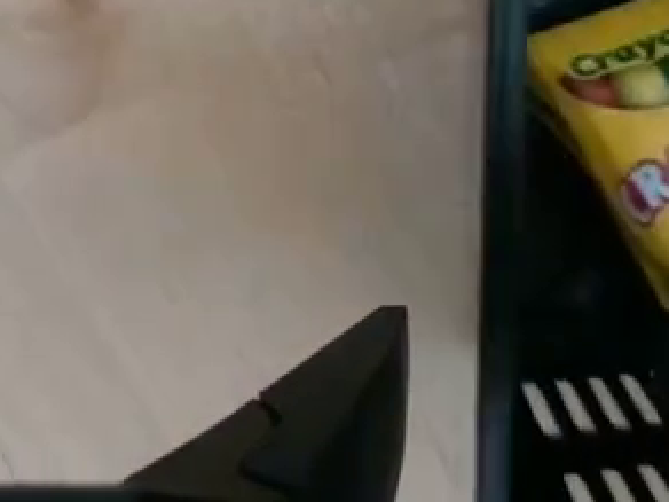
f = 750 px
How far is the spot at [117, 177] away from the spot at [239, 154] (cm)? distance from the spot at [117, 177] to the spot at [239, 154] is roughly 2 centimeters
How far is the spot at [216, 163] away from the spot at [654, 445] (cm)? distance from the spot at [216, 163] to the spot at [654, 445] is roughly 9 centimeters
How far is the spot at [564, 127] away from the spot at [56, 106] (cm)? distance from the spot at [564, 127] to the spot at [56, 106] is roughly 8 centimeters
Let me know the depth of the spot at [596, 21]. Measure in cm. The spot at [596, 21] lies at roughly 10 centimeters from the camera.
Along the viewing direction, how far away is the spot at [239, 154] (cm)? From where the picture was taken, the spot at [239, 154] is about 13 centimeters away.
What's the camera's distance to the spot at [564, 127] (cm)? The picture puts the spot at [564, 127] at a depth of 10 centimeters.
